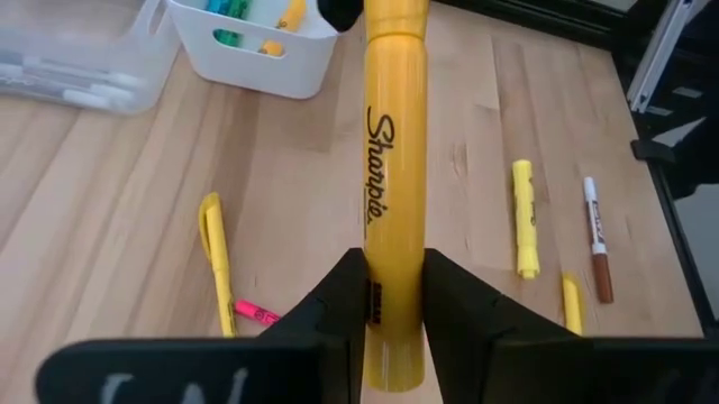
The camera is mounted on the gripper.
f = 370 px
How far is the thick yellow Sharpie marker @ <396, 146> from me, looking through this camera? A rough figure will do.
9 cm
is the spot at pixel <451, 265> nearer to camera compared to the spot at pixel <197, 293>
Yes
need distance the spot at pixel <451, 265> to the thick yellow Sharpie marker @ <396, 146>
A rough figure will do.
3 cm
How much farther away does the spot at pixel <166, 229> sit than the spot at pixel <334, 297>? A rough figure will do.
20 cm
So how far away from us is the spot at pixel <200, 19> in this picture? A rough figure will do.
28 cm
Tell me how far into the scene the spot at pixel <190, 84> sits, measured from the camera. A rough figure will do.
33 cm
